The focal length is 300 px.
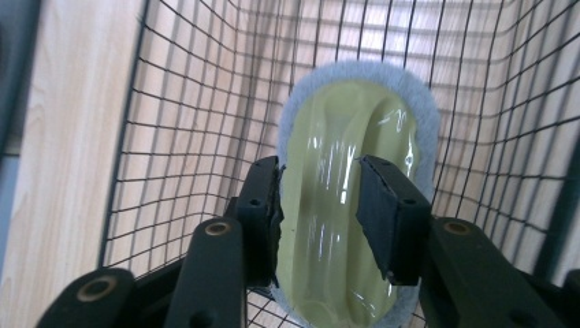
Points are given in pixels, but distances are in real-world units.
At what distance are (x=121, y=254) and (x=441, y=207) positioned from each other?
0.752ft

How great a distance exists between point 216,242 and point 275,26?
0.15m

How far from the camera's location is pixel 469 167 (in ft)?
0.47

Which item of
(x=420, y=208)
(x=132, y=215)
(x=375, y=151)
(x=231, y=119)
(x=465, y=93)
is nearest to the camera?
(x=420, y=208)

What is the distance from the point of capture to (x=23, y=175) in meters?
0.27

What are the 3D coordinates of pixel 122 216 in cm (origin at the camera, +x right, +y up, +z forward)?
(-13.1, -4.1, 23.1)

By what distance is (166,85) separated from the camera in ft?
0.70

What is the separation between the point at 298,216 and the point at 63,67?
0.27m

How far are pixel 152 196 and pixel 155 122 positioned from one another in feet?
0.18

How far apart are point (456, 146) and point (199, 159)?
0.499ft

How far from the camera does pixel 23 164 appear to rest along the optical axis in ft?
0.90

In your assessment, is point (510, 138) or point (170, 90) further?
point (170, 90)

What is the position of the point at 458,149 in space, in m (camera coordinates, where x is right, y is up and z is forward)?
(0.084, 0.007, 0.147)

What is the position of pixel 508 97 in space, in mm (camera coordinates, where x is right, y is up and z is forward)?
(104, 32, 140)

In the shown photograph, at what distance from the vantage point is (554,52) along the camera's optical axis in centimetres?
13.4

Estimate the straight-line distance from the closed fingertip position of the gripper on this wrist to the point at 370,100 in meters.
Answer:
0.04

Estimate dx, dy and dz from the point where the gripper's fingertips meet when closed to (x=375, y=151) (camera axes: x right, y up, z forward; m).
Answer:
(0.026, 0.013, 0.010)

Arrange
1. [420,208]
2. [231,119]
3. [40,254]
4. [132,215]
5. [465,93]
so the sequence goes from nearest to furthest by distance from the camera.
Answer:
[420,208], [465,93], [231,119], [132,215], [40,254]

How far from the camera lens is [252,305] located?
0.19m

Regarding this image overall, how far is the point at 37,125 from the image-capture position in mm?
266

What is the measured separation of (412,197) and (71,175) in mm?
279

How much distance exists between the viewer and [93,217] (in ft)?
0.79

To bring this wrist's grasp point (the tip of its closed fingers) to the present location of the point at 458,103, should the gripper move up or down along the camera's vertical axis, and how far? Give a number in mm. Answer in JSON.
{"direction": "up", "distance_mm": 38}

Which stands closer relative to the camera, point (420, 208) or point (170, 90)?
point (420, 208)

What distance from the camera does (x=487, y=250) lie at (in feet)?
0.20

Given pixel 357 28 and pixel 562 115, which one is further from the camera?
pixel 357 28

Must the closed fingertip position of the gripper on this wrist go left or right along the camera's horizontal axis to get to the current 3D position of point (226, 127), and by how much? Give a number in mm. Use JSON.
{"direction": "left", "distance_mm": 51}
